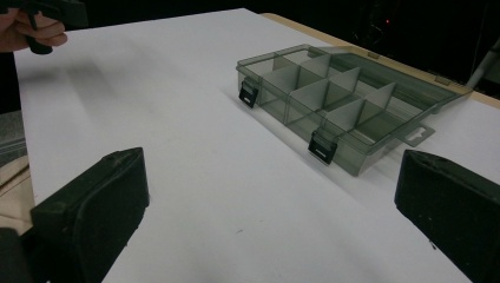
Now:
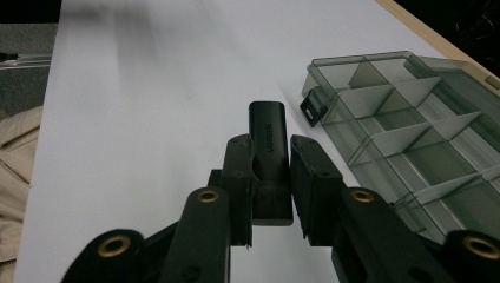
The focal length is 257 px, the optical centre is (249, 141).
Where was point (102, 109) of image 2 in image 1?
[78, 135]
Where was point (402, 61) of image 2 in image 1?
[305, 52]
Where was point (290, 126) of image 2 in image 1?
[236, 112]
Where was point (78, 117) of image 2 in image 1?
[59, 145]
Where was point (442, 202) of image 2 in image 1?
[356, 130]
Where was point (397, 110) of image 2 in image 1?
[308, 80]
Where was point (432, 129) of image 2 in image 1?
[331, 83]
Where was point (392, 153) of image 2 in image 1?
[314, 110]
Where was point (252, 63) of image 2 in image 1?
[195, 80]
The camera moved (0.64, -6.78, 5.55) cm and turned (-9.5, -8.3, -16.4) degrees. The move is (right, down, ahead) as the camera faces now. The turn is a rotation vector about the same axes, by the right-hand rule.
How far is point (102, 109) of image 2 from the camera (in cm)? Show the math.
In image 1: (78, 135)
Lens distortion: small
With the camera's turn undone = (78, 135) rotated by (9.5, 8.3, 16.4) degrees = (136, 53)
Shift in y = 53 - 109 = -56 px
Pixels from centre = 53 - 141 = -88 px
Depth = (focal length · move down - pixels from centre · move ahead) / shift = (257 · (-6.78) - (-88) · 5.55) / (-56) = (-1742.46 - (-488.4)) / (-56) = -1254.06 / (-56) = 22.4 cm
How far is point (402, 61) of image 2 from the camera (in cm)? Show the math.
In image 1: (305, 52)
Lens distortion: small
With the camera's turn undone = (305, 52) rotated by (9.5, 8.3, 16.4) degrees = (384, 23)
Shift in y = 23 - 61 = -38 px
Pixels from centre = 23 - 141 = -118 px
Depth = (focal length · move down - pixels from centre · move ahead) / shift = (257 · (-6.78) - (-118) · 5.55) / (-38) = (-1742.46 - (-654.9)) / (-38) = -1087.56 / (-38) = 28.6 cm
